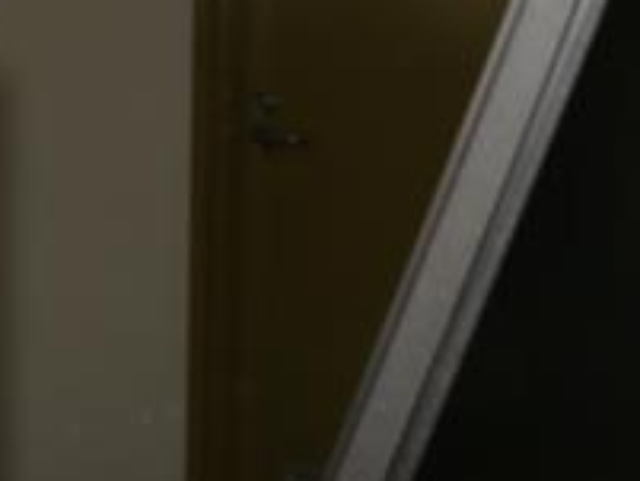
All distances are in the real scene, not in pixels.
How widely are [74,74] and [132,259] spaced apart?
42 cm

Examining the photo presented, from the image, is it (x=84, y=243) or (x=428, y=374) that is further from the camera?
(x=84, y=243)

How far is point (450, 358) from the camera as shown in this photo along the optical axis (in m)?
0.44

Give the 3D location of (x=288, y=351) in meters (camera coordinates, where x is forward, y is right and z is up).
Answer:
(5.03, -0.07, -0.24)

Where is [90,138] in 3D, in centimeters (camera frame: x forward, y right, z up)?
(508, -49, 22)

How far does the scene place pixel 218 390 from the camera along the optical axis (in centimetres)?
502

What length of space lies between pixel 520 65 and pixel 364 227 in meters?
4.49

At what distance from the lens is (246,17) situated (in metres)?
4.94

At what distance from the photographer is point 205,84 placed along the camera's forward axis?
491 cm

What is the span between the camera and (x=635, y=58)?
44 cm

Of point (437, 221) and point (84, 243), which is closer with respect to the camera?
point (437, 221)

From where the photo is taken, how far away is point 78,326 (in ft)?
16.9

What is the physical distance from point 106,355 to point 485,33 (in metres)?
1.09

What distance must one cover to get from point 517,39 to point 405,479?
8 centimetres

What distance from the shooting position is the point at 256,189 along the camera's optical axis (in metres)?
5.00

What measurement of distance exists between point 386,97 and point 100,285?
2.52ft

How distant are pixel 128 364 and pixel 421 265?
4707mm

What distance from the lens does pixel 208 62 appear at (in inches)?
193

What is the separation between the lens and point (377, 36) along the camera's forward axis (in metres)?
4.87

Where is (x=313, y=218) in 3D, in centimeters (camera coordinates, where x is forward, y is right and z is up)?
(498, -1, 5)
